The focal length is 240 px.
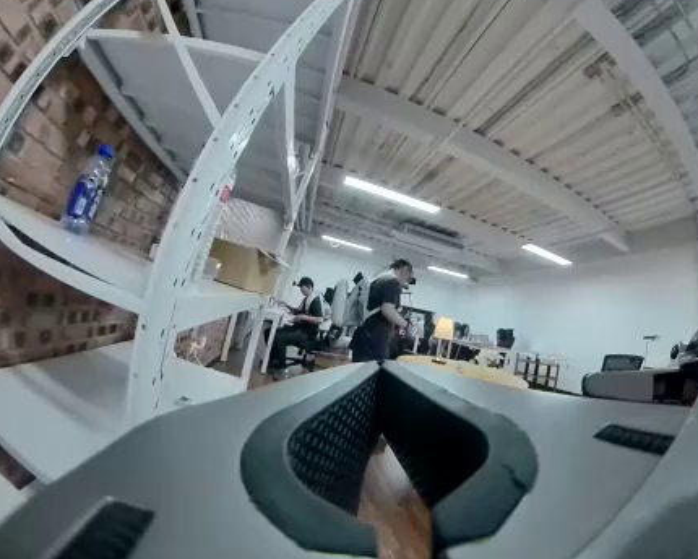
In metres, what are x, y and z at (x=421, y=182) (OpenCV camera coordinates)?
(1.021, -1.373, 3.202)

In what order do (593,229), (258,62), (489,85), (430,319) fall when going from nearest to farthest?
(258,62) → (489,85) → (593,229) → (430,319)

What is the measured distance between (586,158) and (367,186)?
8.152 feet

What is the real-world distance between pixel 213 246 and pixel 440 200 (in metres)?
3.527

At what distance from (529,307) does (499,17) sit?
16.488ft

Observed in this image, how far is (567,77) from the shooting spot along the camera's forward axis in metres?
1.005

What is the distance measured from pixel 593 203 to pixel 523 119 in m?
1.928

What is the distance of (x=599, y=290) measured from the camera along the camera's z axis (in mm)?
3018

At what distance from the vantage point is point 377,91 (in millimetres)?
1796

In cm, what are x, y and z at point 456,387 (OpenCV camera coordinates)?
(3.9, 4.2, 8.6)

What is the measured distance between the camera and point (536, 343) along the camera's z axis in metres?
3.974

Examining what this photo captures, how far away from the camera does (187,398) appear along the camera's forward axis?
0.763m

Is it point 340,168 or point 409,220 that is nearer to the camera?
point 340,168

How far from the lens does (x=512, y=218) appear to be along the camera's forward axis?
10.990ft

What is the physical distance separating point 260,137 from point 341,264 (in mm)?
4693

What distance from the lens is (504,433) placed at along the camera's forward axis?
52mm

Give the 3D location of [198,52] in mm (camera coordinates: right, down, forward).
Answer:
(-311, -409, 317)

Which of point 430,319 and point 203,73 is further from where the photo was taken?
point 430,319

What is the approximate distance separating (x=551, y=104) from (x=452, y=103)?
2.980ft

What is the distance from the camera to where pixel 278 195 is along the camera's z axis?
92.0 cm

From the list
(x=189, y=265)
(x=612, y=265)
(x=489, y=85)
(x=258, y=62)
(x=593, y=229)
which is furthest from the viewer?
(x=612, y=265)

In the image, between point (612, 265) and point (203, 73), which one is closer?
point (203, 73)

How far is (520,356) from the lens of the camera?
11.879 feet
